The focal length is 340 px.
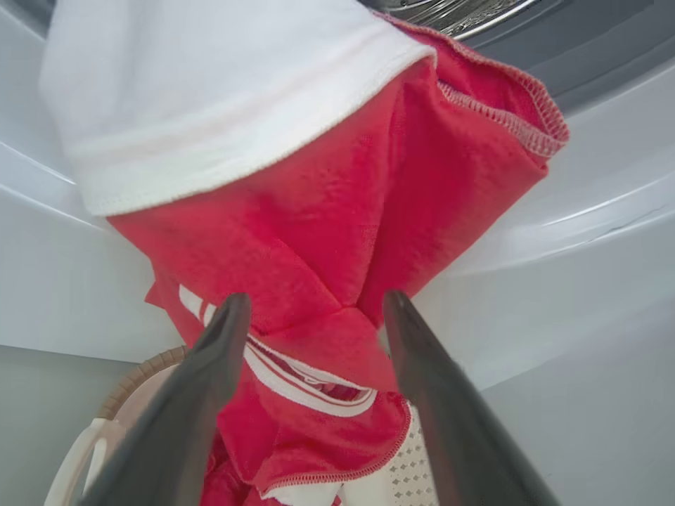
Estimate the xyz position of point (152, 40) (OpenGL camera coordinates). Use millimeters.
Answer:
(-63, 72, -114)

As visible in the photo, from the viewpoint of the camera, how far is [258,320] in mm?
157

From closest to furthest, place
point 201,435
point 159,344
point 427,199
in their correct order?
point 201,435
point 427,199
point 159,344

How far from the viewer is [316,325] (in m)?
0.166

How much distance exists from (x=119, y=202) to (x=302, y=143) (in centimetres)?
6.8

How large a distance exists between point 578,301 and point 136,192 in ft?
0.916

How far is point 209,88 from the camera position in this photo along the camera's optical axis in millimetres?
118

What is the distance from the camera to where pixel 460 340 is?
29.2cm

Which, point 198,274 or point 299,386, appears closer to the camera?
point 198,274

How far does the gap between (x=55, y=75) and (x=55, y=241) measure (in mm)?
112

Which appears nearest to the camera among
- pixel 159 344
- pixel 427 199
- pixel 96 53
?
pixel 96 53

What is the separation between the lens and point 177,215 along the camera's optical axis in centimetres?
12.3

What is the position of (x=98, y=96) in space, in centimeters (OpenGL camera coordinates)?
(-8.0, 5.3, -11.1)

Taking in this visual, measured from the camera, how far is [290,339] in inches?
6.47

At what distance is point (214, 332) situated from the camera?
0.083 metres

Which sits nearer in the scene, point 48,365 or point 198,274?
point 198,274

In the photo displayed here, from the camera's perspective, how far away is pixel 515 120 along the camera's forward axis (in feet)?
0.423

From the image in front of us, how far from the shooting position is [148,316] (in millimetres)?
251

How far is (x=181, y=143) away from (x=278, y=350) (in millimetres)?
101

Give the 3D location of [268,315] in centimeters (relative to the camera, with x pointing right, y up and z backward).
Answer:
(-3.2, -2.9, -15.7)

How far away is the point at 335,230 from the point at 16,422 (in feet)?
1.235

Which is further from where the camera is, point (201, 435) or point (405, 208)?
point (405, 208)

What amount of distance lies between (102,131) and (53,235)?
109 mm
